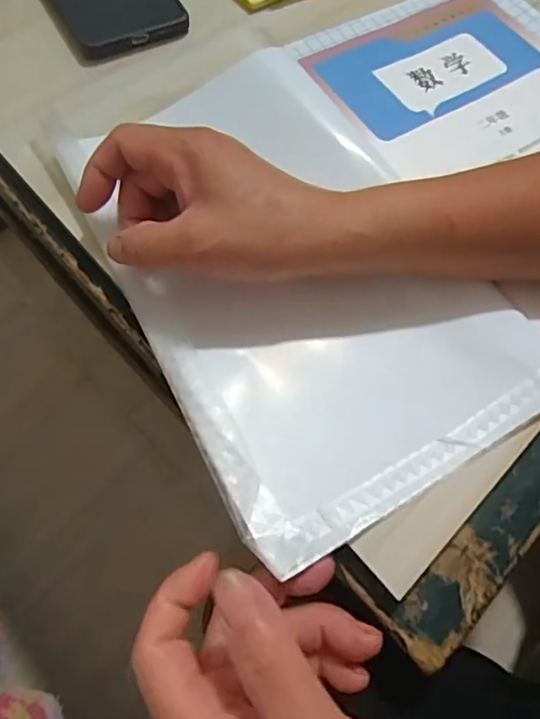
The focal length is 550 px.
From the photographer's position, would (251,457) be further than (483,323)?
No

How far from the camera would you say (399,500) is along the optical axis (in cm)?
25.1

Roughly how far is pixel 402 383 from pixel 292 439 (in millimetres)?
60

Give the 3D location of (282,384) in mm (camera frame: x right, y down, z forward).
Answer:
(6, 11, 264)

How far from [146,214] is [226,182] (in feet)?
0.19

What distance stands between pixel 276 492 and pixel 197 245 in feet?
0.36

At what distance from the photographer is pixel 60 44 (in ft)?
1.11

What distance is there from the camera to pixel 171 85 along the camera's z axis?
326 mm

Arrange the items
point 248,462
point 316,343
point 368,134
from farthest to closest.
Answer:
point 368,134 > point 316,343 > point 248,462

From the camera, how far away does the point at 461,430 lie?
26.2 centimetres

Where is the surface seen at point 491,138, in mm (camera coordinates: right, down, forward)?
(141, -141, 330)

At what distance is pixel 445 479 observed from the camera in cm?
25.6

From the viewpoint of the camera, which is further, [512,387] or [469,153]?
[469,153]

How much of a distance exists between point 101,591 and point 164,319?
0.66 metres

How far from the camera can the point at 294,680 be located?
182mm

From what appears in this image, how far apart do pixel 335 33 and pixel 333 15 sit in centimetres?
4.5

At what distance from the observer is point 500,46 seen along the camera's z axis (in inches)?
14.18

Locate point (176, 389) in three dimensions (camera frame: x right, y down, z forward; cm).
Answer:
(-4.2, 1.3, 25.4)

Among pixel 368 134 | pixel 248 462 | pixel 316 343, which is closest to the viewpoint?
pixel 248 462

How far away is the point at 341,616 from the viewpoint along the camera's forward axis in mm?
236

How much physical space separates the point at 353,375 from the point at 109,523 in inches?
25.90

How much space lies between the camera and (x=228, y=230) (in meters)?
0.23

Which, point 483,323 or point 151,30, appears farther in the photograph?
point 151,30
